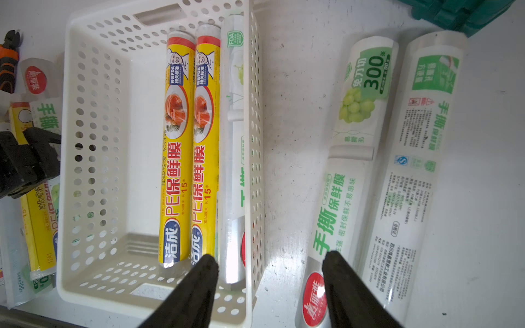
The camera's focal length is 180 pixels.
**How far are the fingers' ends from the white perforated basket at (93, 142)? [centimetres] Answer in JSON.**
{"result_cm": 31.1}

